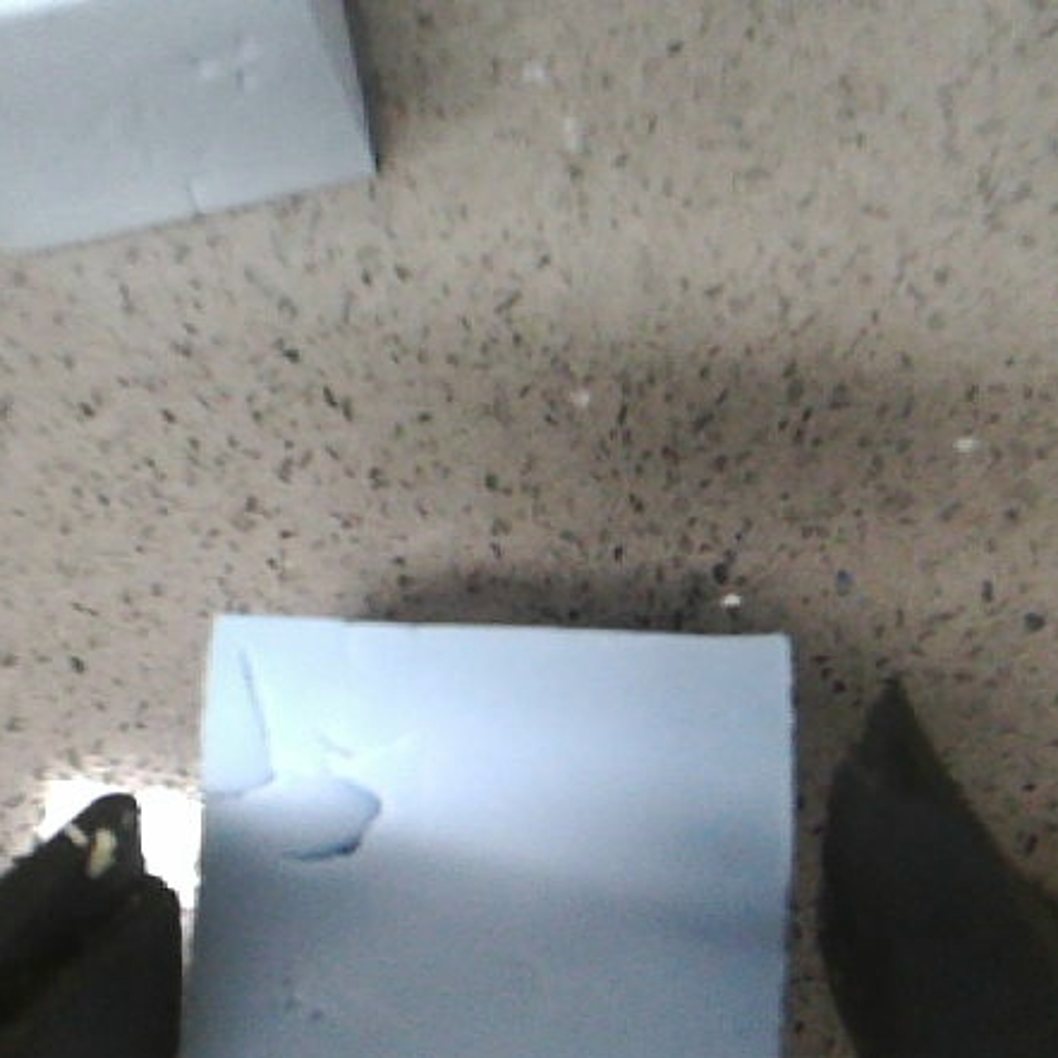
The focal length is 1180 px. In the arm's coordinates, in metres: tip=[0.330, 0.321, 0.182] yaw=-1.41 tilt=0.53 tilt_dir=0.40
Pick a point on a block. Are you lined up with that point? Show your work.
Block: pixel (523, 1008)
Spot straight below the gripper: (496, 870)
Error right in the picture ≈ 0.003 m
Error up in the picture ≈ -0.012 m
Picture right, in the arm's axes = (cos(yaw), sin(yaw)) = (cos(-1.41), sin(-1.41)) = (0.160, -0.987)
Picture up, in the arm's axes = (-sin(yaw), cos(yaw)) = (0.987, 0.160)
Move = error right × picture right + error up × picture up = 0.003 × (0.160, -0.987) + (-0.012) × (0.987, 0.160) = (-0.011, -0.005) m
Target = tip + move = (0.330, 0.321) + (-0.011, -0.005) = (0.319, 0.316) m
Distance to move = √((-0.011)² + (-0.005)²) = 0.012 m
Lined up (within 0.02 m)? 0.012 < 0.02, so yes
